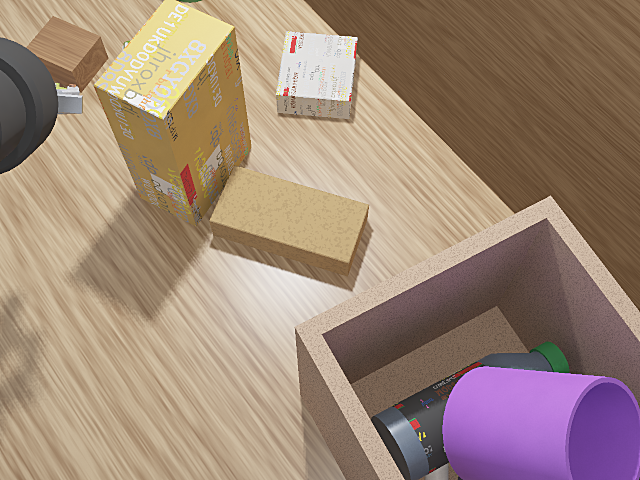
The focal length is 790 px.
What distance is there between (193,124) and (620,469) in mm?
391

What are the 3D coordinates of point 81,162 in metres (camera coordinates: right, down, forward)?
(-0.228, -0.074, 0.756)

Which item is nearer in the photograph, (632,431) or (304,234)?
(632,431)

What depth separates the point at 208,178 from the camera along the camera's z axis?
2.294 ft

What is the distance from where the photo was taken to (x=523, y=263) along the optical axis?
1.981 ft

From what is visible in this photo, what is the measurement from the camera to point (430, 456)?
54.0 centimetres

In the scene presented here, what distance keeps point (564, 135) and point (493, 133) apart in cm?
17.8

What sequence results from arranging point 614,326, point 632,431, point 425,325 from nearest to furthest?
1. point 632,431
2. point 614,326
3. point 425,325

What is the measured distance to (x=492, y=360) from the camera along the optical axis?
576 mm

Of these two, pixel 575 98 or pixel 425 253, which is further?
pixel 575 98

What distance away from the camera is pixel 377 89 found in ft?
2.60

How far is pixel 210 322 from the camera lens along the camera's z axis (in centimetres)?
68.6

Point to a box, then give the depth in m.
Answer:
(290, 220), 0.695 m

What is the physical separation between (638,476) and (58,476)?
0.43 metres

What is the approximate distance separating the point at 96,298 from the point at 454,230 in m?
0.33

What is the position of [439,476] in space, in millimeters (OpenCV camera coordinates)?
(92, 182, 609)

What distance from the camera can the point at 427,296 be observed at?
554 millimetres

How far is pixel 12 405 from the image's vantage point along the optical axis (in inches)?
25.76
